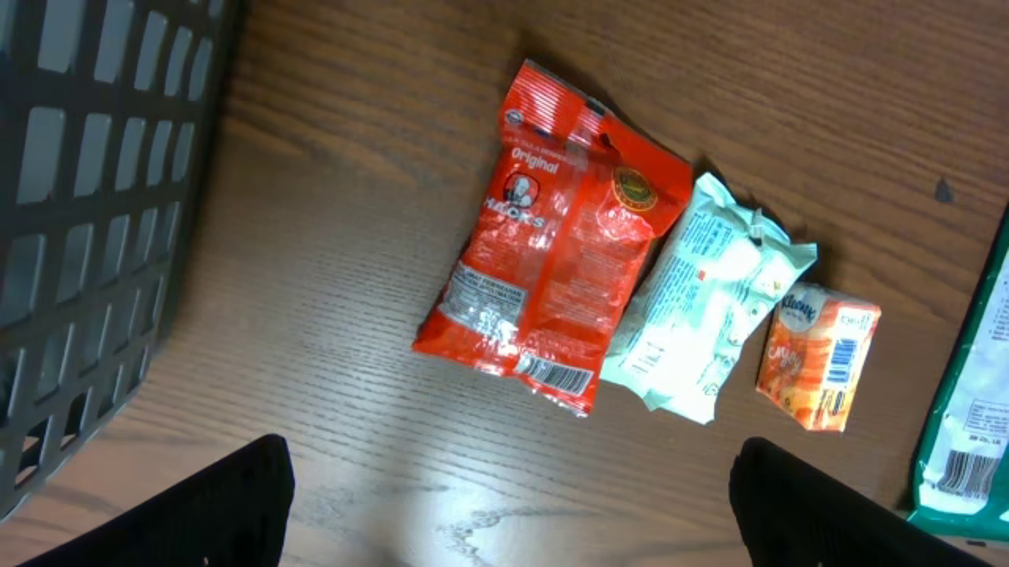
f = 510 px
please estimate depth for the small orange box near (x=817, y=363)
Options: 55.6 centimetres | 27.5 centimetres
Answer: 27.5 centimetres
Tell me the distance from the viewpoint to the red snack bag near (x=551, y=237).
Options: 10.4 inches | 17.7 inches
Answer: 10.4 inches
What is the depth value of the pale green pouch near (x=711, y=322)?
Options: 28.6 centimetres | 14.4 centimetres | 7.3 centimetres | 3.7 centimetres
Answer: 28.6 centimetres
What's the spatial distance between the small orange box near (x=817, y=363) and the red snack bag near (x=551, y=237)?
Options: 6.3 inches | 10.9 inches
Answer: 6.3 inches
